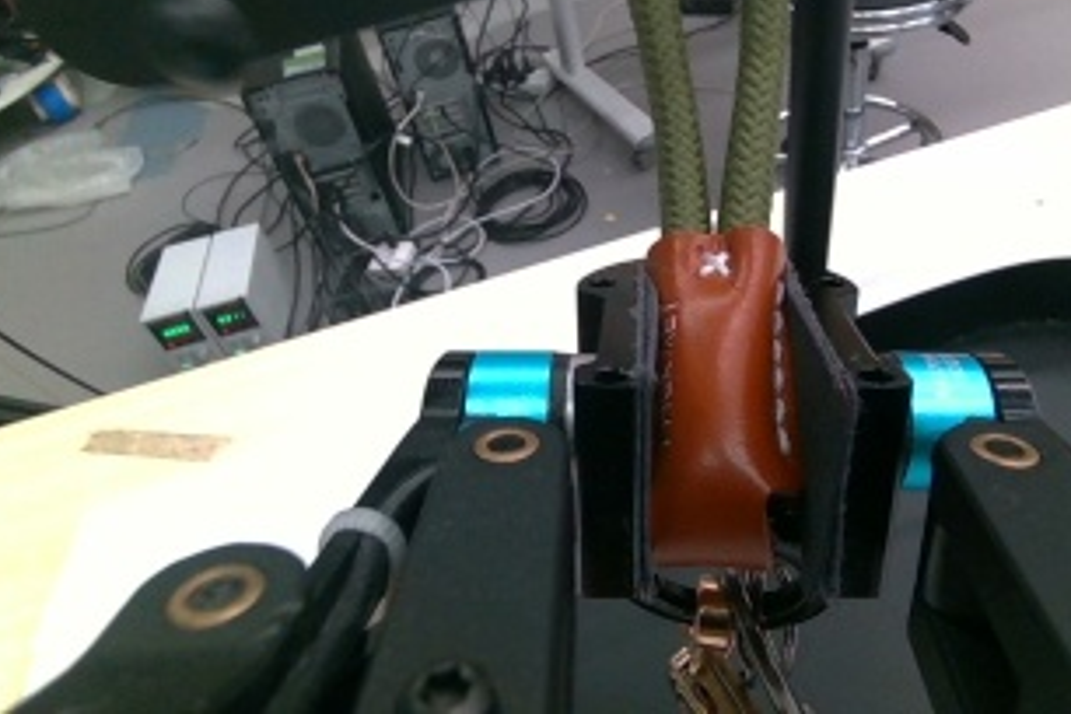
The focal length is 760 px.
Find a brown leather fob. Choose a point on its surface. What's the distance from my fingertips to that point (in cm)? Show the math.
Where the fingertips would meet: at (707, 336), depth ≈ 11.2 cm
Brown leather fob: at (726, 460), depth ≈ 8.3 cm
Ahead = object depth - fingertip depth = 8.3 - 11.2 = -2.9 cm
Right of the fingertips ≈ -0.1 cm
Down from the fingertips ≈ 1.2 cm
Straight-line distance = √(ahead² + right² + down²) = √((-2.9)² + (-0.1)² + 1.2²) = 3.1 cm
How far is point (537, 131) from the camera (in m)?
1.742
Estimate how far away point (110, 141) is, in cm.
185.1
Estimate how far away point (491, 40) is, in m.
2.080
